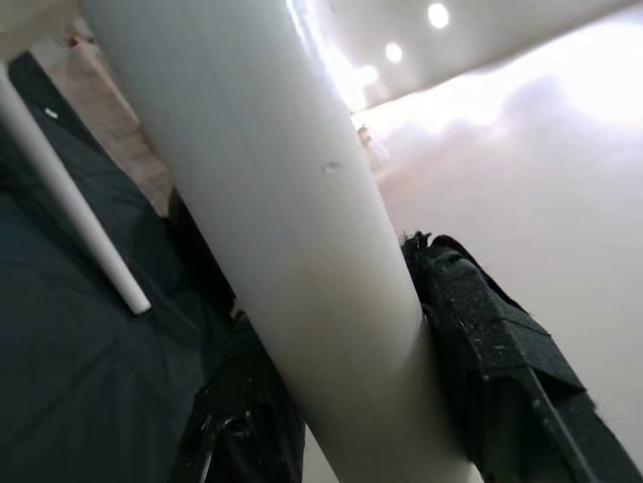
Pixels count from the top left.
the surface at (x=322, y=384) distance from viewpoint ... 64 mm
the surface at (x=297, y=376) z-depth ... 66 mm
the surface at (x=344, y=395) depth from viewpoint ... 65 mm
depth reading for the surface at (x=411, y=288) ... 67 mm
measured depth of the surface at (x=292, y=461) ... 67 mm
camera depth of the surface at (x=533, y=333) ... 62 mm
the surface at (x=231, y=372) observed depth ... 68 mm
